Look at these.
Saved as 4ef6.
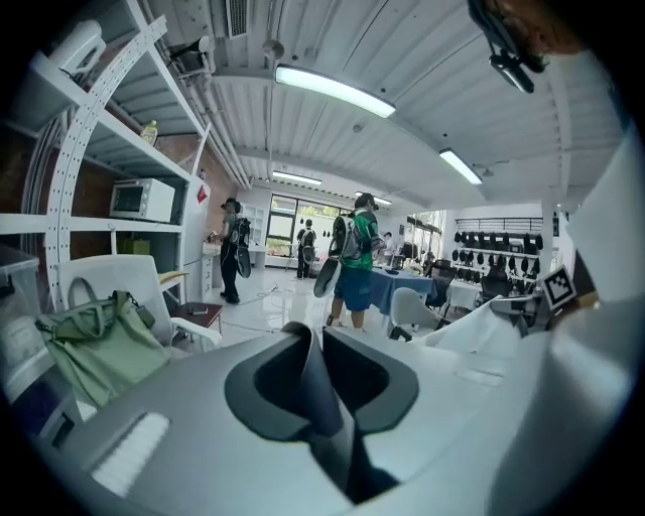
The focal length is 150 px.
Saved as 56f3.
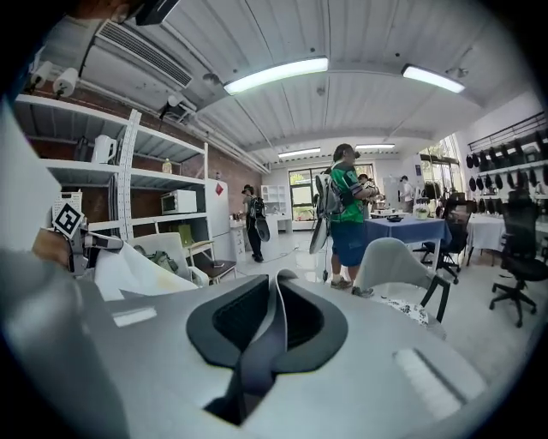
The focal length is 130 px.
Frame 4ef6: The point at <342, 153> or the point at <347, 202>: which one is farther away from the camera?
point at <347, 202>
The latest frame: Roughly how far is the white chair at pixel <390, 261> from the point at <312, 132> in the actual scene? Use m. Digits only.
3.39
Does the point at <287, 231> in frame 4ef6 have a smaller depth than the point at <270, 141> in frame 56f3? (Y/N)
N
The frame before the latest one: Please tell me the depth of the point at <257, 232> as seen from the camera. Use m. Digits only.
4.32
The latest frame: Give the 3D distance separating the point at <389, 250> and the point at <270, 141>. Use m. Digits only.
3.58
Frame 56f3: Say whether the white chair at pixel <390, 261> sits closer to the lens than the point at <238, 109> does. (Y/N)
Y
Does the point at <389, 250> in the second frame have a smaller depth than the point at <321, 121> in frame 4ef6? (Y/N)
Y
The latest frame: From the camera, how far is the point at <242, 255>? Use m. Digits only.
2.59
